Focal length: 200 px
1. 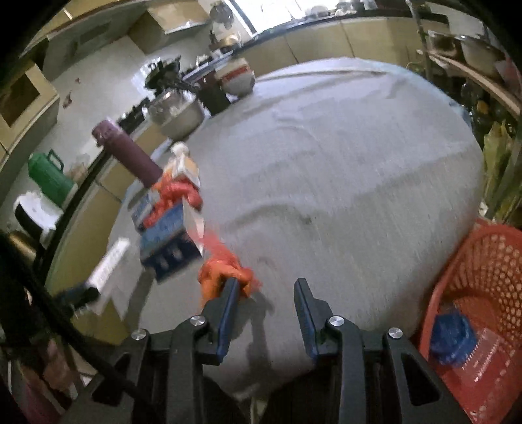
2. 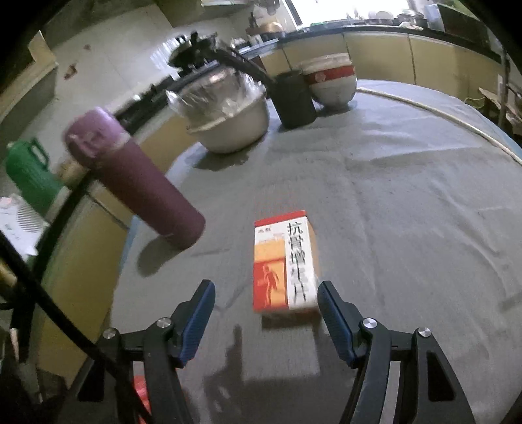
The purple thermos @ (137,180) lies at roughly 18.3 cm from the camera.
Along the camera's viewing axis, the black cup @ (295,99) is 30.2 cm out.
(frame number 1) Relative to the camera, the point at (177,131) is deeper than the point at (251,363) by 38.8 cm.
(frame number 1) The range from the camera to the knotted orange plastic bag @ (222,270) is 13.3 cm.
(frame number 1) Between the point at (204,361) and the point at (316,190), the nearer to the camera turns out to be the point at (204,361).
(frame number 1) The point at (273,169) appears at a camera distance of 24.6 cm.
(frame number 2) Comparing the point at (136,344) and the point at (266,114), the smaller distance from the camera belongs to the point at (136,344).
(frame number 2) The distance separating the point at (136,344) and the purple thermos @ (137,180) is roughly 17.9 cm.
